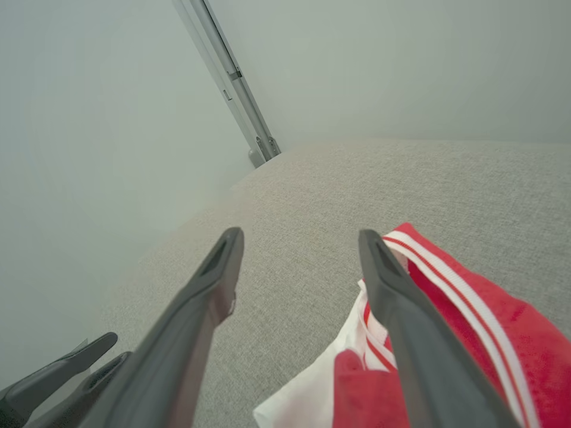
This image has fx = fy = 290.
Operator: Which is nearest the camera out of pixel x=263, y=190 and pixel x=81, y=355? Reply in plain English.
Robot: From the camera's viewpoint, the closer of pixel x=263, y=190 and pixel x=81, y=355 is pixel x=81, y=355.
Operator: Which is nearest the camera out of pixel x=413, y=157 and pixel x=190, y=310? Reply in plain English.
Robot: From the camera's viewpoint, the closer of pixel x=413, y=157 and pixel x=190, y=310 is pixel x=190, y=310.
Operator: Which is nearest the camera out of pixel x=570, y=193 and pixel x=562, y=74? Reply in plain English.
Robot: From the camera's viewpoint, the closer of pixel x=570, y=193 and pixel x=562, y=74 is pixel x=570, y=193.
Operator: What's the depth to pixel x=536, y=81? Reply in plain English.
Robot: Pixel x=536, y=81 sits 467 millimetres from the camera.
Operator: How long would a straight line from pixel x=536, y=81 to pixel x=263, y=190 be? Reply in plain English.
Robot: Going straight from pixel x=536, y=81 to pixel x=263, y=190 covers 492 millimetres.
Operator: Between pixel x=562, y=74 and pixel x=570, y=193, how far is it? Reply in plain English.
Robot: Between pixel x=570, y=193 and pixel x=562, y=74, the distance is 353 millimetres.
